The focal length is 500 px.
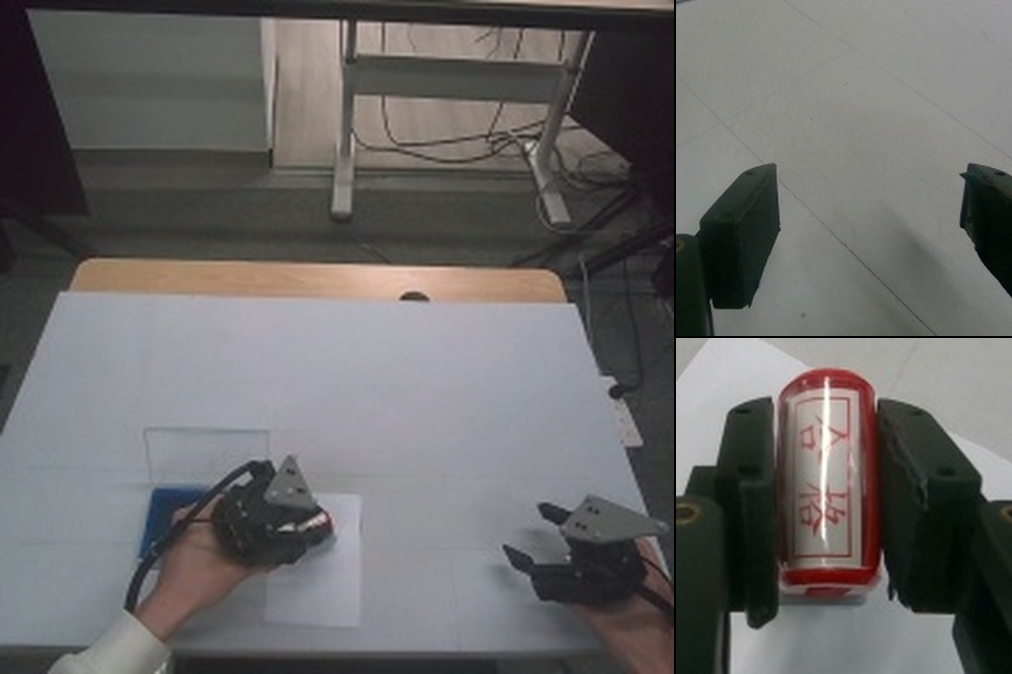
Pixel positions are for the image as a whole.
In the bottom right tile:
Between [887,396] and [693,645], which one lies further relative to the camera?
[887,396]

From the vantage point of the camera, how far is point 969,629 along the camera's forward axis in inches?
3.32

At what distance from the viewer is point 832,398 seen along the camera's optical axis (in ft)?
0.352

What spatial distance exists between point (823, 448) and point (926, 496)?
2.9 centimetres

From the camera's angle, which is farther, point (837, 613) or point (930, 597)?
point (837, 613)

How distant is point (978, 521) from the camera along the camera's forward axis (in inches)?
3.22

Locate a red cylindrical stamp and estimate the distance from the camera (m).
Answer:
[828,483], 0.103 m

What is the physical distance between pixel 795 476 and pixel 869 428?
0.020m

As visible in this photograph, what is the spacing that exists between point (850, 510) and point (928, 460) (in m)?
0.021

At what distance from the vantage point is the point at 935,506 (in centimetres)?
8.4

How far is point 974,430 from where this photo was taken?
0.557 feet

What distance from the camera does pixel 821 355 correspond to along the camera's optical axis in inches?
6.76

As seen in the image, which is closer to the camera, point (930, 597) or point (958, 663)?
point (930, 597)

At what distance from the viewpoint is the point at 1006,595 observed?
7.1 centimetres

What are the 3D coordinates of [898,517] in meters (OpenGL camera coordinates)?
(0.010, -0.002, -0.095)

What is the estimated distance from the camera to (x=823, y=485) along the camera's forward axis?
10.3cm

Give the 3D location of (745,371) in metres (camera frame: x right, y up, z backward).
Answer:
(-0.034, 0.046, -0.166)

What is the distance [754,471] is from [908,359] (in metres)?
0.107
